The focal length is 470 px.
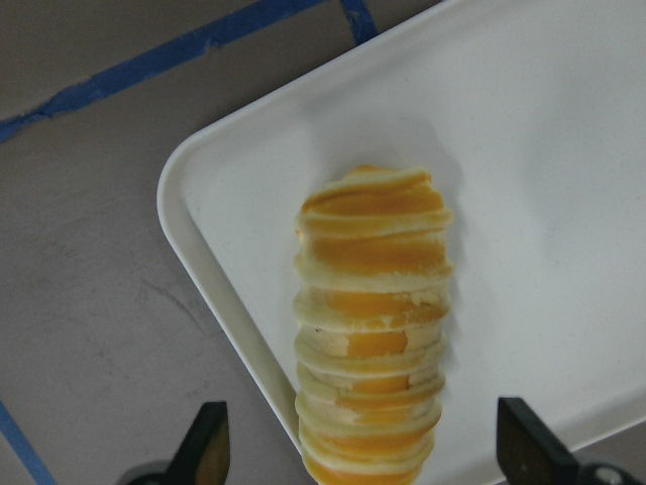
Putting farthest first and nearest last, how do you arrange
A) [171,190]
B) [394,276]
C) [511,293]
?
[511,293] > [171,190] > [394,276]

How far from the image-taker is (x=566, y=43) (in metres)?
0.20

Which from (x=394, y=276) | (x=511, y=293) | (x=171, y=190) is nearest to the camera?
(x=394, y=276)

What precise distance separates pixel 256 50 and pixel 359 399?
0.496 feet

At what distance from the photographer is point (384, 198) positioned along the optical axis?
0.598 feet

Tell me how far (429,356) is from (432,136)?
0.309 ft

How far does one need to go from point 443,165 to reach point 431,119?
21 mm

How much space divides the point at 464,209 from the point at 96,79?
0.559ft

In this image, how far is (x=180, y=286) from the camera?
0.22 m

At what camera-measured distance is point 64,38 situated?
193mm

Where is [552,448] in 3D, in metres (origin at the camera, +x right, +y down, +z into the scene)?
(0.056, 0.050, 0.115)

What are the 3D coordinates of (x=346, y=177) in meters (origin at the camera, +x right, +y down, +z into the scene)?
(0.009, -0.027, 0.193)

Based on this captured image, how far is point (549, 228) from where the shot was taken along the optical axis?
219 mm

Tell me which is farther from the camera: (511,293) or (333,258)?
(511,293)

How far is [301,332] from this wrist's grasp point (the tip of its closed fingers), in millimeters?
54

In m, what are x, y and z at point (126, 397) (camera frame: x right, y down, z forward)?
(-0.101, 0.079, 0.239)

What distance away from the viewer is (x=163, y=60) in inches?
7.74

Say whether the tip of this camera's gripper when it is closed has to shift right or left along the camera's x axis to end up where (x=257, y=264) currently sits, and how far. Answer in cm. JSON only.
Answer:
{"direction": "left", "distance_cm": 4.3}

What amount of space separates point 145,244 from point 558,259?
0.637 ft

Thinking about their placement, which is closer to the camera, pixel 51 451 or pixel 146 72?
pixel 146 72

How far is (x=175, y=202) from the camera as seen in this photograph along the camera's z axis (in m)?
0.21

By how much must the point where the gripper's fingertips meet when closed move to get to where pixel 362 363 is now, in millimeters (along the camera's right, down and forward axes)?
(3, -9, 28)

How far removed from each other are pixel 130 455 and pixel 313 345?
0.426 ft

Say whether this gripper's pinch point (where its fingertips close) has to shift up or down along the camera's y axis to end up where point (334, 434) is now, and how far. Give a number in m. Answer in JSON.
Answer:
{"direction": "down", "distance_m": 0.024}

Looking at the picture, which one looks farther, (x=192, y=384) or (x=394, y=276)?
(x=192, y=384)

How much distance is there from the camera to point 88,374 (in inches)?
9.24

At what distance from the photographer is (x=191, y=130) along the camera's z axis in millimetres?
205
